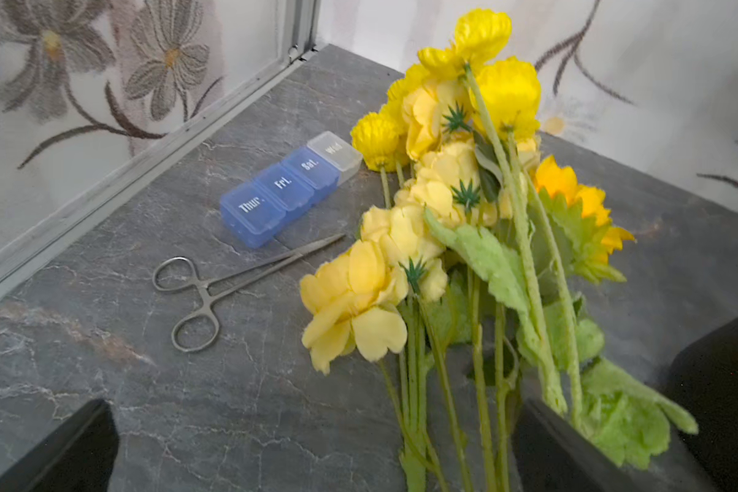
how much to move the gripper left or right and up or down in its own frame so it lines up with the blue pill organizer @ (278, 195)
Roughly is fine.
It's 0.02 m to the left and 0.04 m down in the gripper's frame.
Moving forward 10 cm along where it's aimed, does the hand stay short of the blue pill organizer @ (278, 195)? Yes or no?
Yes.
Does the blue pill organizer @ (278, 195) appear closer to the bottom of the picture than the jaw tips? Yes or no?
No.
